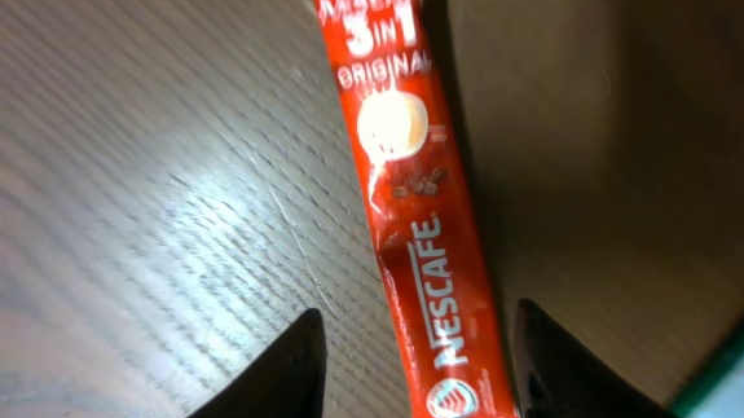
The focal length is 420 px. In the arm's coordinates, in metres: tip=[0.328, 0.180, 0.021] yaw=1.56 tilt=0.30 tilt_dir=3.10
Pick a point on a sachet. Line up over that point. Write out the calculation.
Sachet: at (408, 215)
Where the gripper would land: (409, 318)
Offset right in the image: about 0.000 m
Offset up in the image: about 0.026 m
Image right, in the arm's axes = (cos(yaw), sin(yaw)) = (cos(1.56), sin(1.56)) = (0.011, 1.000)
Image up, in the arm's axes = (-sin(yaw), cos(yaw)) = (-1.000, 0.011)
Move = offset right * image right + offset up * image up = 0.000 * (0.011, 1.000) + 0.026 * (-1.000, 0.011) = (-0.026, 0.000) m
New position = tip + move = (0.328, 0.180) + (-0.026, 0.000) = (0.302, 0.180) m
Distance to move = sqrt((-0.026)^2 + 0.000^2) = 0.026 m
Lined up already (within 0.02 m)? 0.026 >= 0.02, so no
